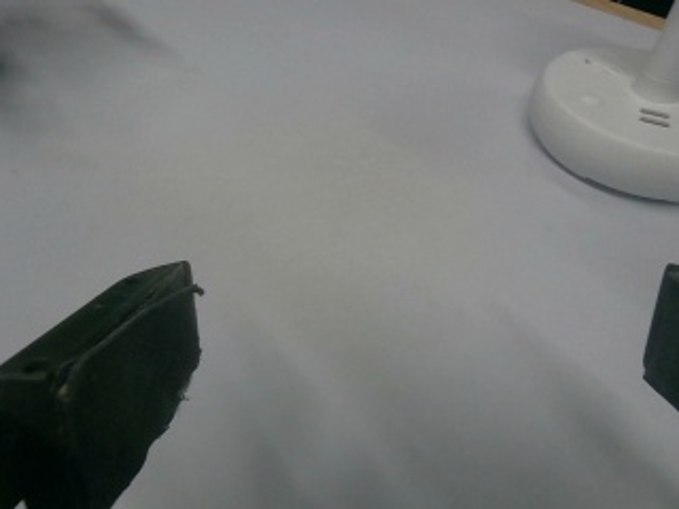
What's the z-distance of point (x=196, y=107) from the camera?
271 millimeters
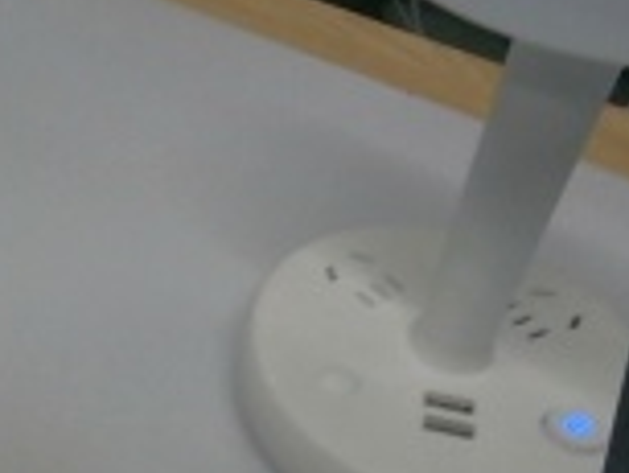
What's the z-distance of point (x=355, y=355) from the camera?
265 millimeters
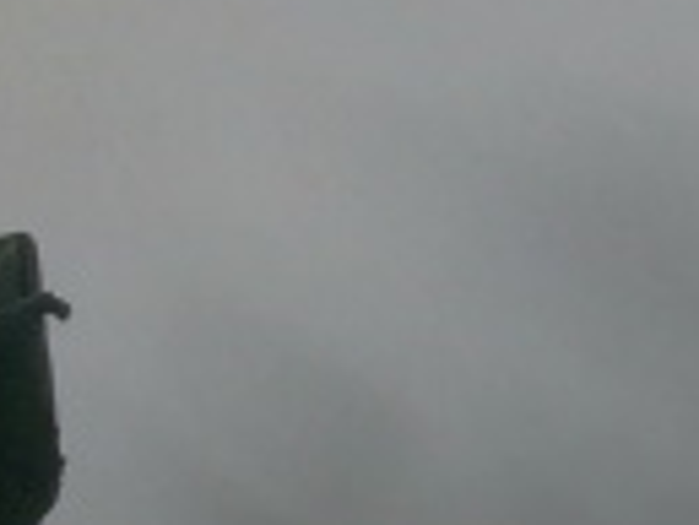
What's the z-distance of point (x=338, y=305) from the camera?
147 millimeters
